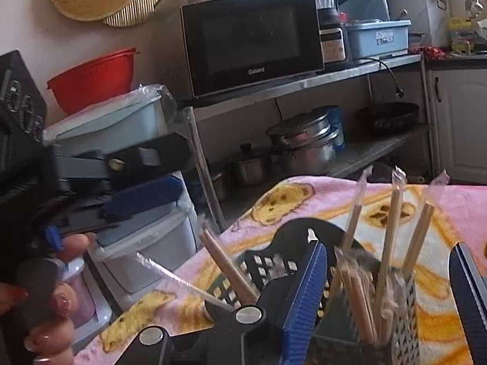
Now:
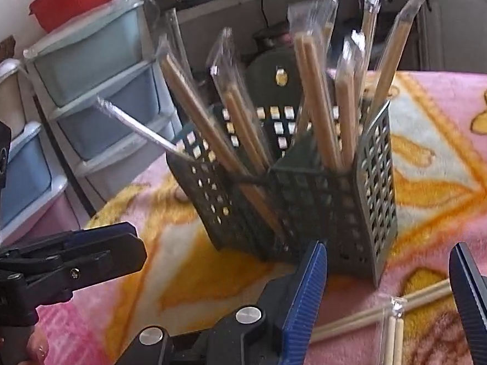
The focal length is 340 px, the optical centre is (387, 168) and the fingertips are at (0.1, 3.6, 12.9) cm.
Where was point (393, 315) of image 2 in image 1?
out of view
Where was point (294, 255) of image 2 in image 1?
out of view
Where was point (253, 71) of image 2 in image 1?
[285, 232]
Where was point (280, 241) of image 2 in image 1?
out of view
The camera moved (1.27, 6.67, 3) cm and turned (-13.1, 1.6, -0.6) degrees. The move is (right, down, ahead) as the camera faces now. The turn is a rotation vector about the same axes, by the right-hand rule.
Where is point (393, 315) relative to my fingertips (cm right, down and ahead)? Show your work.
Same point in image 1: out of view, so can't triangulate
Estimated depth ≈ 21.9 cm
Right of the camera ≈ 0.4 cm
Down from the camera ≈ 10.2 cm
Offset = (right, down, depth) − fingertips = (0.4, 10.2, 21.9) − (0.1, 3.6, 12.9) = (0.3, 6.6, 9.0) cm
Between the fingers? no
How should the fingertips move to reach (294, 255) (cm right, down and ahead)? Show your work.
Same point in image 1: out of view, so can't triangulate
Estimated depth ≈ 26.3 cm
Right of the camera ≈ -7.6 cm
Down from the camera ≈ 7.1 cm
Offset = (right, down, depth) − fingertips = (-7.6, 7.1, 26.3) − (0.1, 3.6, 12.9) = (-7.7, 3.5, 13.4) cm
Between the fingers? no
